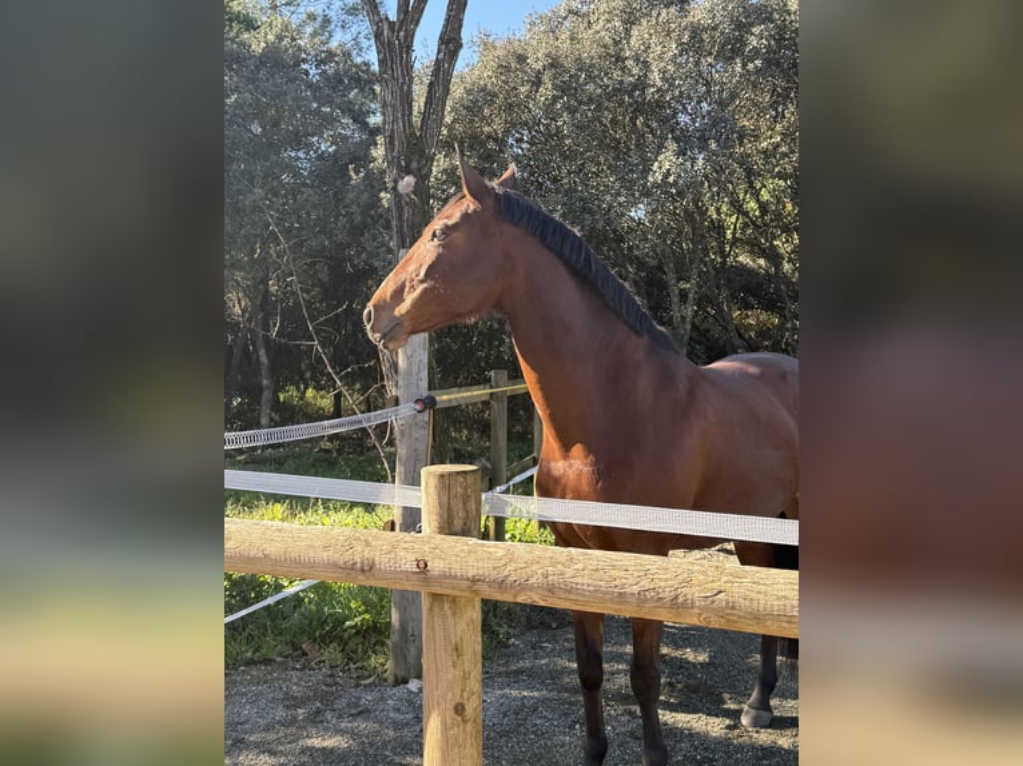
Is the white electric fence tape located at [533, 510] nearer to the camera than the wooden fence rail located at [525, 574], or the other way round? The wooden fence rail.
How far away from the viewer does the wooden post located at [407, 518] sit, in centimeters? Roughly 442.7 cm.
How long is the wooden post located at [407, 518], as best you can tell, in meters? Roughly 1.689 m.
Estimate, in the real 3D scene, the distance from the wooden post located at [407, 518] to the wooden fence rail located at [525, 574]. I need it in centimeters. Roughly 203.9 cm.
